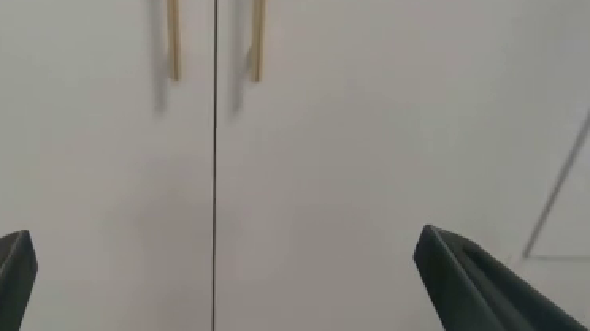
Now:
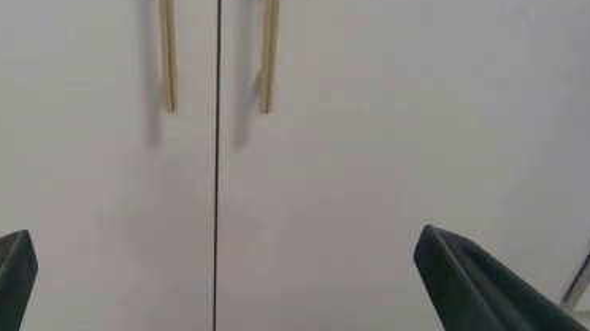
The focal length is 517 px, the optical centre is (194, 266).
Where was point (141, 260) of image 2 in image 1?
[149, 220]
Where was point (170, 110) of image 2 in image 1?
[174, 79]
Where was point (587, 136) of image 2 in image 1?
[534, 103]
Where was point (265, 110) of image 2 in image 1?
[256, 78]
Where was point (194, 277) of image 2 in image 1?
[195, 236]
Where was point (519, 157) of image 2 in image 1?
[476, 122]
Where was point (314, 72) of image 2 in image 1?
[297, 47]
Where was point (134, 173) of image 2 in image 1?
[142, 139]
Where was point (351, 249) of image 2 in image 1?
[333, 208]
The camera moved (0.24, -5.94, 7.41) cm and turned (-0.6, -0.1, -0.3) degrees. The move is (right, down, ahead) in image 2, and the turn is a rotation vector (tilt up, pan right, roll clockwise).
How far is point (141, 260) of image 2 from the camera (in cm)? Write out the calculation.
Same point in image 1: (149, 220)
Lens distortion: small
Without the rotation = (149, 220) rotated by (0.6, 0.1, 0.3) degrees = (150, 214)
Parallax in y = 214 - 260 = -46 px
Pixels from centre = 214 - 266 = -52 px
Depth = (focal length · move down - pixels from centre · move ahead) / parallax = (517 · (-5.94) - (-52) · 7.41) / (-46) = (-3070.98 - (-385.32)) / (-46) = -2685.66 / (-46) = 58.4 cm
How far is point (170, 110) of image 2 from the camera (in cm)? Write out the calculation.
Same point in image 1: (174, 79)
Lens distortion: small
Without the rotation = (174, 79) rotated by (0.6, 0.1, 0.3) degrees = (176, 73)
Parallax in y = 73 - 110 = -37 px
Pixels from centre = 73 - 266 = -193 px
Depth = (focal length · move down - pixels from centre · move ahead) / parallax = (517 · (-5.94) - (-193) · 7.41) / (-37) = (-3070.98 - (-1430.13)) / (-37) = -1640.85 / (-37) = 44.3 cm
